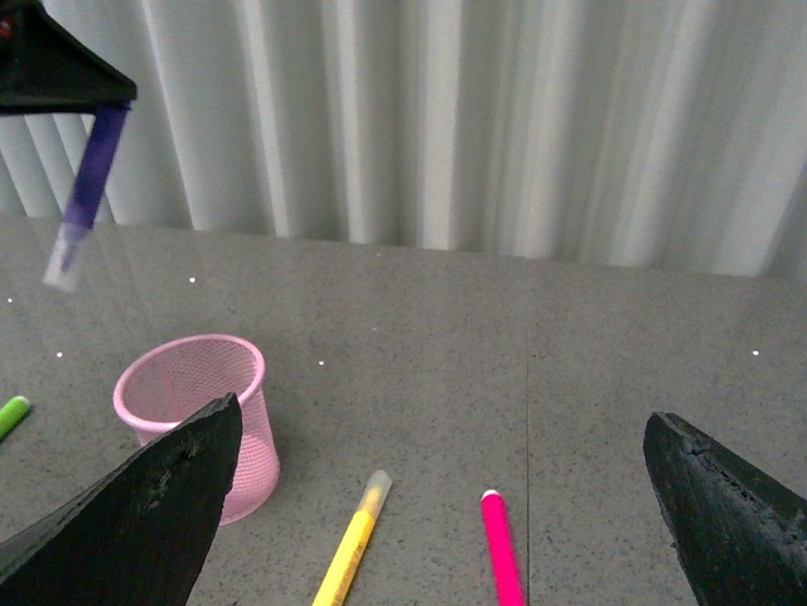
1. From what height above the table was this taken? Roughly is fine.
Around 12 inches
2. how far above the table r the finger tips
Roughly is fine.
Around 9 inches
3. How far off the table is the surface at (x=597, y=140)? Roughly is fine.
Around 6 inches
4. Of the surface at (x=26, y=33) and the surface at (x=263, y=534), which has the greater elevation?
The surface at (x=26, y=33)
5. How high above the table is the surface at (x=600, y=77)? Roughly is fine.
Around 9 inches
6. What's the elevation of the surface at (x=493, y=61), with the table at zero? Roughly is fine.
Around 9 inches
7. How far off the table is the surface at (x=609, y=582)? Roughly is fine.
Around 0 inches
